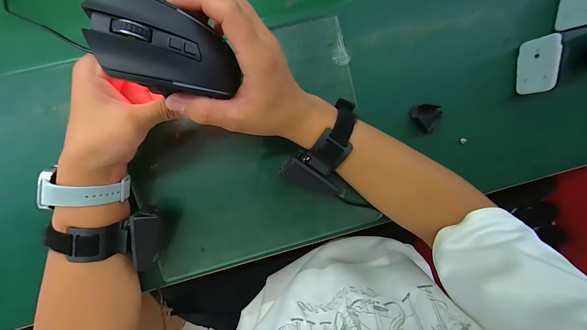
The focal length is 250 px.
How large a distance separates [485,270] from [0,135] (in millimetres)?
540

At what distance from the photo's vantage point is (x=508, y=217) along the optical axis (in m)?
0.27

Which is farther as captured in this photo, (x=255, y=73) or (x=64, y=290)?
(x=64, y=290)

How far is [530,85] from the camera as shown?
1.094ft

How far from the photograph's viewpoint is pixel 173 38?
167mm

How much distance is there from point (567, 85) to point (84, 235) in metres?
0.65

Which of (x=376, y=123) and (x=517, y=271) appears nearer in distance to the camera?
(x=517, y=271)

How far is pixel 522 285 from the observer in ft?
0.65

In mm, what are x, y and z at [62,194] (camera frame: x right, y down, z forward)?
(-217, 27, 235)

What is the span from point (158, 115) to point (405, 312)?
1.051 ft

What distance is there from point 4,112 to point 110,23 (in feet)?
0.89

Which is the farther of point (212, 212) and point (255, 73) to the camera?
point (212, 212)

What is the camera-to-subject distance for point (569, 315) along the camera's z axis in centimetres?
17.6

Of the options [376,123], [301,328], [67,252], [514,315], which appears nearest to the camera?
[514,315]

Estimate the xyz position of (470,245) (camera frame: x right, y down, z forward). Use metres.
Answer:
(0.175, 0.079, 0.246)

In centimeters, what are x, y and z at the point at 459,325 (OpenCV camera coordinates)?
(14.4, 14.0, 21.7)

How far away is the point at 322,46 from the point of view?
31.5 centimetres

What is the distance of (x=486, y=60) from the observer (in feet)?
1.23

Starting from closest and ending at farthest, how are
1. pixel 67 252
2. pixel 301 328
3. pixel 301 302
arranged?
pixel 67 252, pixel 301 328, pixel 301 302

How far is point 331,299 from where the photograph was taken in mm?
333

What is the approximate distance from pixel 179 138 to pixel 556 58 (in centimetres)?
47.3

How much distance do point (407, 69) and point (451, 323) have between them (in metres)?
0.41

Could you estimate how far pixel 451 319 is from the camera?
0.743ft
